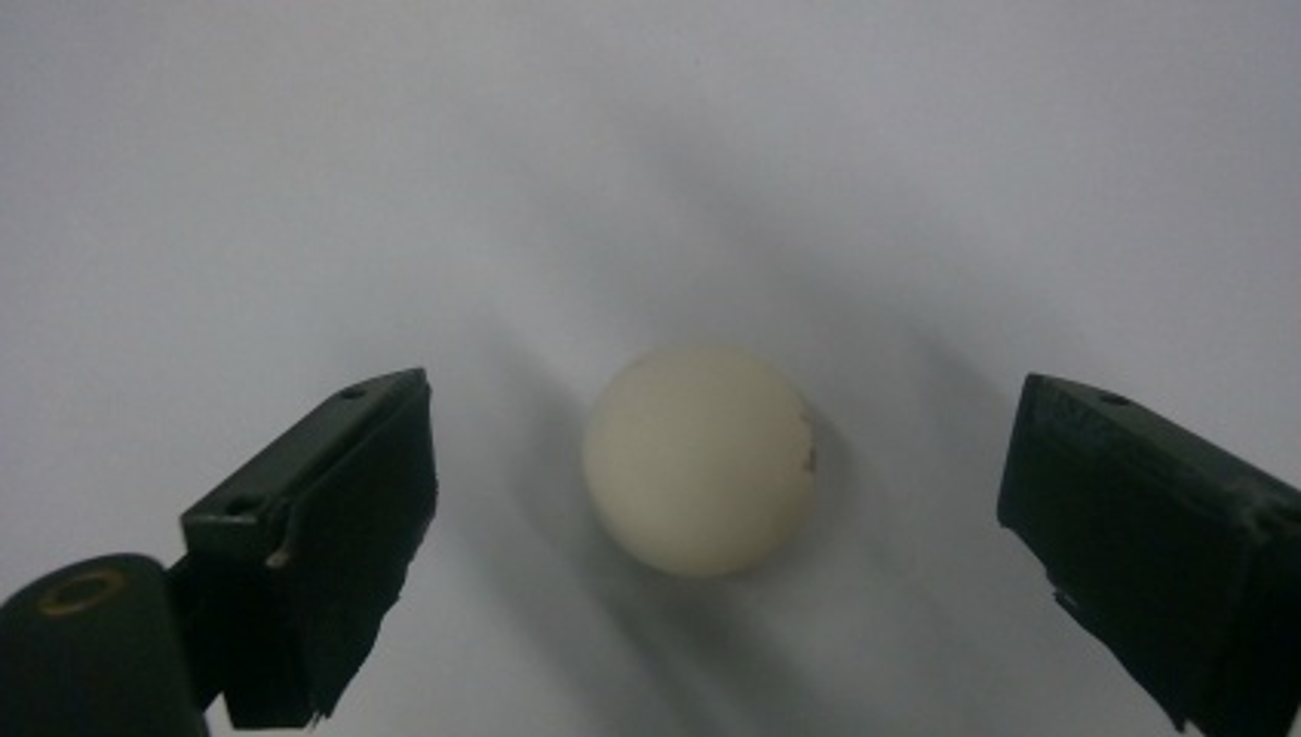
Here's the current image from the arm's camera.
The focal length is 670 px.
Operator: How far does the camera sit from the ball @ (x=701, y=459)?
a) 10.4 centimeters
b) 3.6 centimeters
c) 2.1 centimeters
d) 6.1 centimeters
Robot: a)
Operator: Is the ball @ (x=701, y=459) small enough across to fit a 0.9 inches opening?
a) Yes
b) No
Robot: b)
